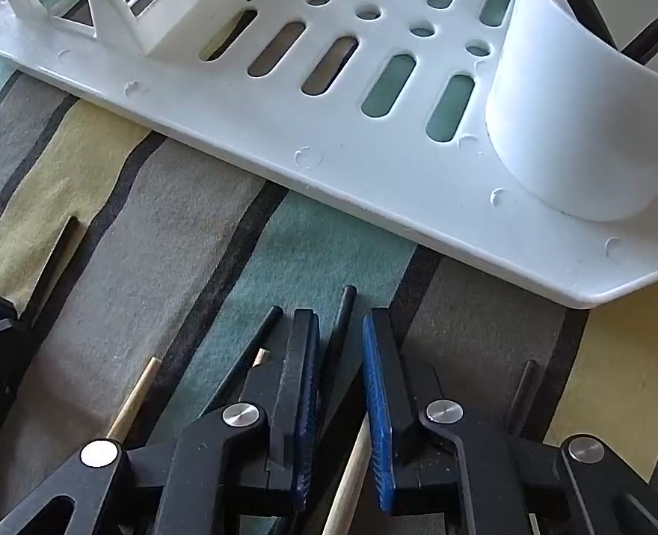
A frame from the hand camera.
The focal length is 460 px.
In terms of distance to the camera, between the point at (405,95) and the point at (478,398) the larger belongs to the point at (405,95).
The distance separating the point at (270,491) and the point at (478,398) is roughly 0.073 m.
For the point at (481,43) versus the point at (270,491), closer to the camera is the point at (270,491).
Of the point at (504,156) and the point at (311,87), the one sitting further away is the point at (311,87).
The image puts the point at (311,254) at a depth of 0.137 m.
